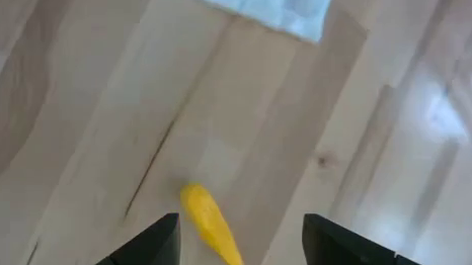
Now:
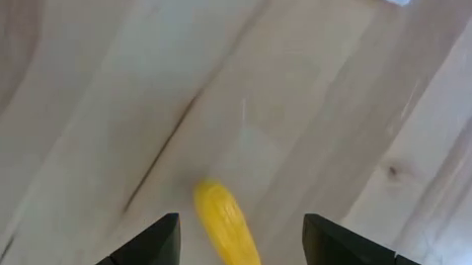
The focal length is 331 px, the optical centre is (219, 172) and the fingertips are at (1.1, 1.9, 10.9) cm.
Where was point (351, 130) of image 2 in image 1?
[289, 134]
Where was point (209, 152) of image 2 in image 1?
[188, 159]
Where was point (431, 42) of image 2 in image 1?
[337, 67]
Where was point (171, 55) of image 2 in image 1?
[154, 87]
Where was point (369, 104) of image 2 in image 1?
[299, 114]
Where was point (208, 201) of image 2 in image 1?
[192, 198]
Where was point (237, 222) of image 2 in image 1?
[214, 211]
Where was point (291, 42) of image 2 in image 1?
[240, 73]
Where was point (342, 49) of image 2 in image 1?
[277, 76]
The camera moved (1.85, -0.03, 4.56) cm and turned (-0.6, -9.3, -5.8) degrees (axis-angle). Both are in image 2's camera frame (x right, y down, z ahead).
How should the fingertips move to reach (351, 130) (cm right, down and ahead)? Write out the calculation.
Match in image 1: (289, 134)
Lens distortion: small
Without the rotation = (289, 134) rotated by (0.6, 9.3, 5.8) degrees = (352, 139)
Disparity in y = 139 - 130 = 9 px, too small to triangulate
Depth by eye ≈ 15.7 cm
Right of the camera = (x - centre x) × depth / focal length = (351 - 219) × 15.7 / 331 = 6.3 cm
Down from the camera = (y - centre y) × depth / focal length = (130 - 172) × 15.7 / 331 = -2.0 cm
Offset = (right, down, depth) - fingertips = (6.3, -2.0, 15.7) - (1.1, 1.9, 10.9) = (5.2, -3.9, 4.8) cm
Would the fingertips close on that exact spot? no
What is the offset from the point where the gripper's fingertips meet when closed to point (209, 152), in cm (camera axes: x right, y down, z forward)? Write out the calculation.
Match in image 1: (188, 159)
Lens distortion: small
Without the rotation = (188, 159) rotated by (0.6, 9.3, 5.8) degrees = (243, 155)
Disparity in x = 243 - 209 = 34 px
Pixels from centre = 243 - 219 = 24 px
Depth = (focal length × move right - pixels from centre × move ahead) / disparity = (331 × 1.85 - 24 × 4.56) / 34 = (612.35 - 109.44) / 34 = 502.91 / 34 = 14.8 cm
Right of the camera = (x - centre x) × depth / focal length = (209 - 219) × 14.8 / 331 = -0.4 cm
Down from the camera = (y - centre y) × depth / focal length = (152 - 172) × 14.8 / 331 = -0.9 cm
Offset = (right, down, depth) - fingertips = (-0.4, -0.9, 14.8) - (1.1, 1.9, 10.9) = (-1.5, -2.8, 3.9) cm
Would the fingertips close on that exact spot? no
